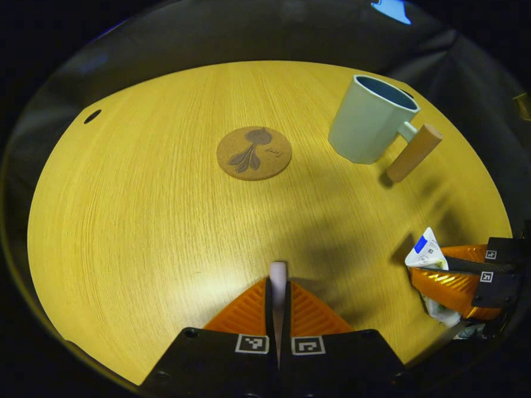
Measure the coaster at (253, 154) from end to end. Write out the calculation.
Actual span ~ 8.4 cm
Edges: (216, 153), (291, 153)
Span in pixels = 291 - 216 = 75 px
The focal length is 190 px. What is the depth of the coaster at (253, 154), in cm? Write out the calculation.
Distance = focal length * actual span / span in pixels = 190 * 8.4 / 75 = 21.3 cm
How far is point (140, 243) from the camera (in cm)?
14.7
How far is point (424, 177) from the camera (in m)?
0.231
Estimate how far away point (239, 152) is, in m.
0.199
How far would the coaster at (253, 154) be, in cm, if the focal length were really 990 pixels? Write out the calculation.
Distance = focal length * actual span / span in pixels = 990 * 8.4 / 75 = 110.9 cm
